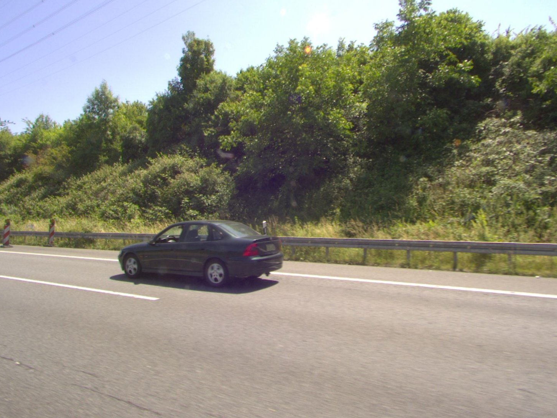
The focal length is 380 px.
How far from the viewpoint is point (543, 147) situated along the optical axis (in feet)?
50.8

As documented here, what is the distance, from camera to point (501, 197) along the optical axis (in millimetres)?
13877

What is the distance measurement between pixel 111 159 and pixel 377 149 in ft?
77.7

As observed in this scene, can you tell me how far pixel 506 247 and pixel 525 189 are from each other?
4.34 metres

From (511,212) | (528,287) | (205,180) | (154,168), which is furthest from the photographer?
(154,168)

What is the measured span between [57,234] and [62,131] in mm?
25474

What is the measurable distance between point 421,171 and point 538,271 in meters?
7.43

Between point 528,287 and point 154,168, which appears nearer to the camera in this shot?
point 528,287

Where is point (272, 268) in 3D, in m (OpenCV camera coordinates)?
(-0.14, 1.17, 7.70)

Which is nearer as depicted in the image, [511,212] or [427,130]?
[511,212]

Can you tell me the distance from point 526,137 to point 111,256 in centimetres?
1783

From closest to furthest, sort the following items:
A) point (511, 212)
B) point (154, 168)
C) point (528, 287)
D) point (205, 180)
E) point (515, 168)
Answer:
1. point (528, 287)
2. point (511, 212)
3. point (515, 168)
4. point (205, 180)
5. point (154, 168)

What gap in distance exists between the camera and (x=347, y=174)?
62.3 ft

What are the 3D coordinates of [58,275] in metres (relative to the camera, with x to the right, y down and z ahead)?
(-5.78, 1.67, 9.59)

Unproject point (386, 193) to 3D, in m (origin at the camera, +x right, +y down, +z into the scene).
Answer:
(4.64, -0.64, 16.44)

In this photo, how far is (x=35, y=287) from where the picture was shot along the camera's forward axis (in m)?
7.89

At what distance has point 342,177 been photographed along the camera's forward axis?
19.8m

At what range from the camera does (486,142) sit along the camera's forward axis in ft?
55.7

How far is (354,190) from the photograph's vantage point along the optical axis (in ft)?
60.4

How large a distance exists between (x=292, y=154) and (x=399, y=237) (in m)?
7.28

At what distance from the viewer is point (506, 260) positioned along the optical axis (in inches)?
432

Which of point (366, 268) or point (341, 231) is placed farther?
point (341, 231)

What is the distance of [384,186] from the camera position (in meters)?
17.3
